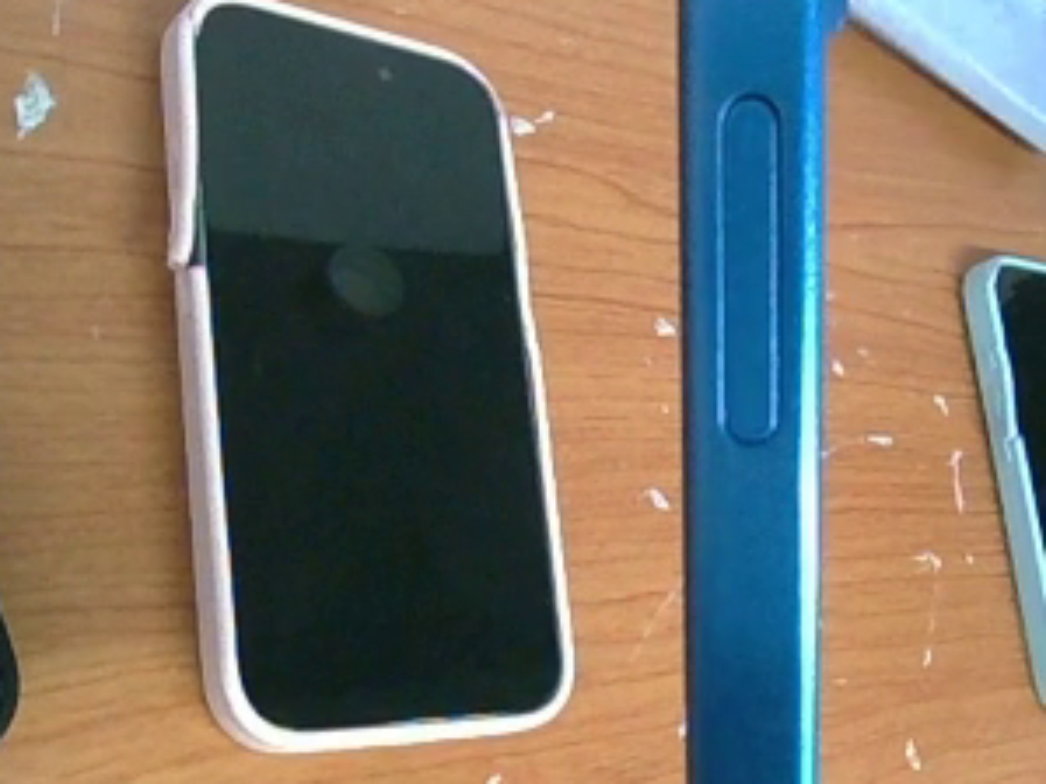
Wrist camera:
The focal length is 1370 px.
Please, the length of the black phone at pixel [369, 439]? That's around 15.1 centimeters.
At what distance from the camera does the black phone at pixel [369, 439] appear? 26.8 centimeters, roughly.
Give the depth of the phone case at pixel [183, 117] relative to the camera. Around 25.7 centimeters.
